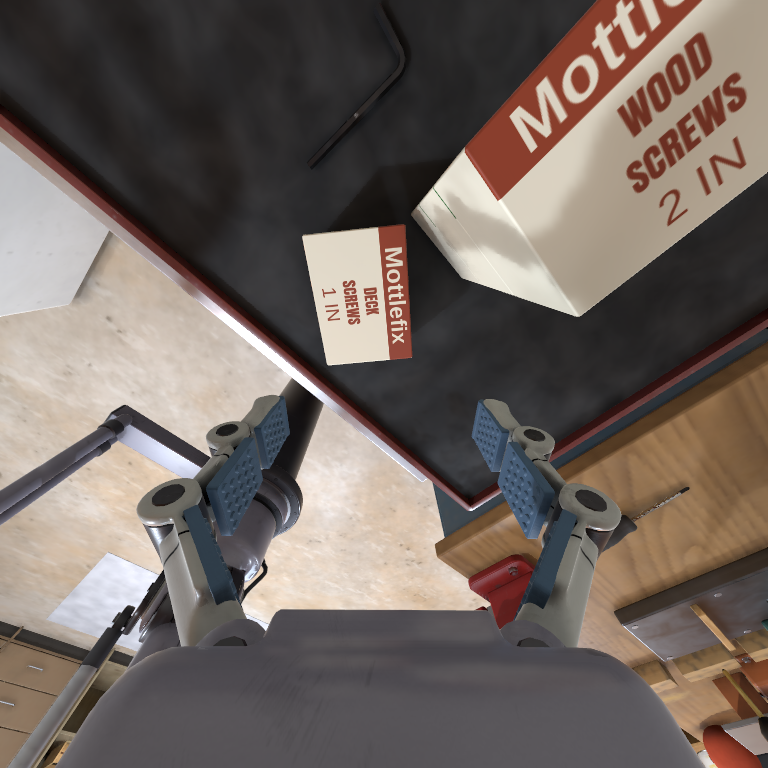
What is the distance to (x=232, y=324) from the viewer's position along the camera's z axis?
0.986 ft

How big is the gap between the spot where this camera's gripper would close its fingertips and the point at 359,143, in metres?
0.213

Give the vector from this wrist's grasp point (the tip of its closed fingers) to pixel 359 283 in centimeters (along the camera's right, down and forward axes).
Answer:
(-1.6, -9.1, 6.3)

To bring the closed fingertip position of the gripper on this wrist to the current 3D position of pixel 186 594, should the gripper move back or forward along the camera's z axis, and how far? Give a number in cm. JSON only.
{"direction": "back", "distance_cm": 7.6}

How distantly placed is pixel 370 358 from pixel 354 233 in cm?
9.0

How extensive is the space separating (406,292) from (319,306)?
6.5 cm

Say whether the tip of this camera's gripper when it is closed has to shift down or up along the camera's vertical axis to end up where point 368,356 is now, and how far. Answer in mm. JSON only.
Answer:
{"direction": "up", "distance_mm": 41}

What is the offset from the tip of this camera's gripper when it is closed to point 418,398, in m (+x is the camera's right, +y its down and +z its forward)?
(0.039, -0.003, 0.166)

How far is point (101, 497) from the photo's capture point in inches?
65.51

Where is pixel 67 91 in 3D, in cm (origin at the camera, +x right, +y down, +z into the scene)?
(-22.3, -20.6, 19.7)

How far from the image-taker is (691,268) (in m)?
0.251

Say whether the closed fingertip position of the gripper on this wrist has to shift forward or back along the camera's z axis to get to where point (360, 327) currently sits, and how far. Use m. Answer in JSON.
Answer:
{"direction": "forward", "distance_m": 0.077}

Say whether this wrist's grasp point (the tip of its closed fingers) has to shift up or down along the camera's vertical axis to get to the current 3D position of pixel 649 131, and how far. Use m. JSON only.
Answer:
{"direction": "up", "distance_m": 0.091}

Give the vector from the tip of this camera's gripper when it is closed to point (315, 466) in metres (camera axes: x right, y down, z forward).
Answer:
(-0.385, 0.446, 1.439)

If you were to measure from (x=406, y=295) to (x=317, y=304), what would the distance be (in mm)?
66

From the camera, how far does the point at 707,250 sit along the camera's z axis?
0.803ft

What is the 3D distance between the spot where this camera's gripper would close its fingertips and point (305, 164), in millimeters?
212

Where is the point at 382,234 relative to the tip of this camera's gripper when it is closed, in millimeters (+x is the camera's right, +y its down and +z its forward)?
(0, -119, 50)

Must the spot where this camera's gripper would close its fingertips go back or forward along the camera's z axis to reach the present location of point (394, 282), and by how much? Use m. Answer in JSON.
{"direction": "forward", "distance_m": 0.063}

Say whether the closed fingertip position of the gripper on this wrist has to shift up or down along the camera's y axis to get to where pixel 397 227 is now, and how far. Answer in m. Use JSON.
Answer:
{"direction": "up", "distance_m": 0.123}
